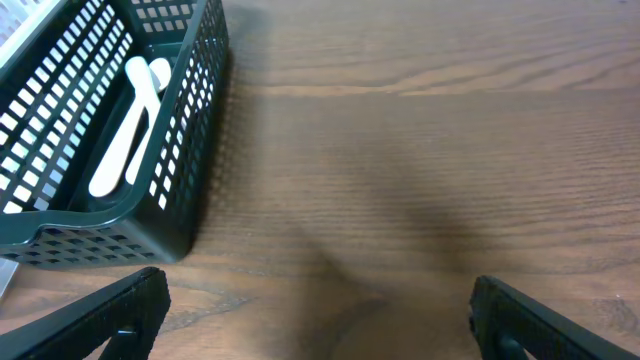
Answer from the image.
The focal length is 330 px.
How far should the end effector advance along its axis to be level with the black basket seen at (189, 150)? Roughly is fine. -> About 13 cm
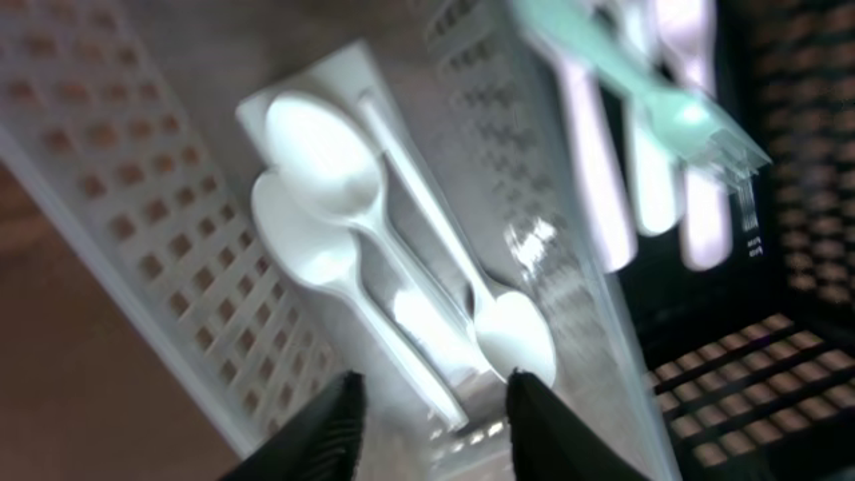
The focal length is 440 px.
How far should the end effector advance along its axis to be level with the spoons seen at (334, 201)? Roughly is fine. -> About 10 cm
